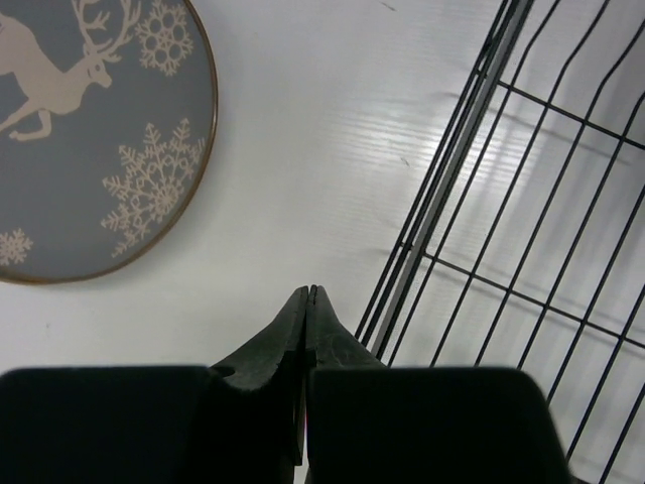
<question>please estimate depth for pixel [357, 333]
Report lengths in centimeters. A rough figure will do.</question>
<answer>about 27 cm</answer>
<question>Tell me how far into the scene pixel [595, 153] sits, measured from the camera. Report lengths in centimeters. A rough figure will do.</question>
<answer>about 26 cm</answer>
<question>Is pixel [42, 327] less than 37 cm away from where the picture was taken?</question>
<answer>yes</answer>
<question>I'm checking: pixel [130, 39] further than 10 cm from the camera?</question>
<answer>yes</answer>
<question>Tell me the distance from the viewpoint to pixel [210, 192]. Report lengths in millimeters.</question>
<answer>about 272 mm</answer>
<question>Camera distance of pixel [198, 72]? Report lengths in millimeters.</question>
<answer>about 223 mm</answer>
